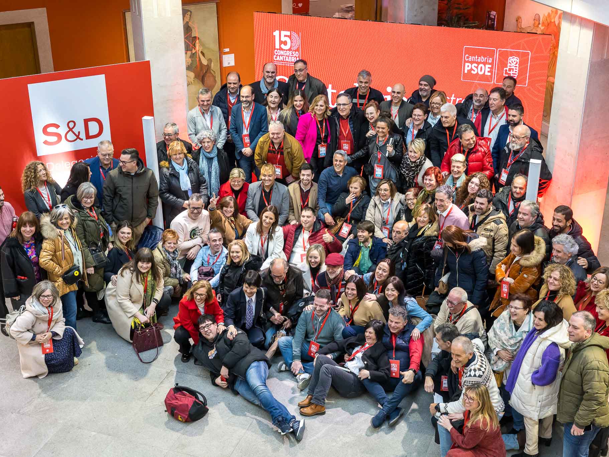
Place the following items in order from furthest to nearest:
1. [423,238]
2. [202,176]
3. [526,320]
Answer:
[202,176]
[423,238]
[526,320]

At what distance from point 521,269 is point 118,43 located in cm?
927

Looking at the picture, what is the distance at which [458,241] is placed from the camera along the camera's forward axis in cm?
710

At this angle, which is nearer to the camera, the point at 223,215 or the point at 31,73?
the point at 223,215

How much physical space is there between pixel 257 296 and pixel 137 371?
1.52m

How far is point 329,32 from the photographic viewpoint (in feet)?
37.4

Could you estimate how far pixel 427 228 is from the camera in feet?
25.4

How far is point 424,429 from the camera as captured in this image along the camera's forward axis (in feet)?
22.0

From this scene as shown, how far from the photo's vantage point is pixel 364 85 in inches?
376

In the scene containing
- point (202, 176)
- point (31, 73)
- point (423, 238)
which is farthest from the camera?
point (31, 73)

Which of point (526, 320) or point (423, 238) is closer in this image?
point (526, 320)

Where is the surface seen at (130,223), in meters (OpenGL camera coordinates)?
(-2.15, 0.06, -8.80)

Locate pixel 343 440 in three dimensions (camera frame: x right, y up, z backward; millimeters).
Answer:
(363, -1970, -6601)

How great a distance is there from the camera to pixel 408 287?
7874 mm

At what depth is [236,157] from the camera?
388 inches

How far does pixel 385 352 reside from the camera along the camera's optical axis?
23.1 feet

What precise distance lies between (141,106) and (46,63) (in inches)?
158

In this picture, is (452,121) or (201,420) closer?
(201,420)

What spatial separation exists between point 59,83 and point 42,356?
3.42 meters

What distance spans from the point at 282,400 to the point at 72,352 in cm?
235

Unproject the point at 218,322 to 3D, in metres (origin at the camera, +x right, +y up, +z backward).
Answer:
(-0.91, -1.00, -7.55)

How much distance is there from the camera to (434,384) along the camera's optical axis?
6.72m

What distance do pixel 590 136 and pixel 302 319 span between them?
157 inches
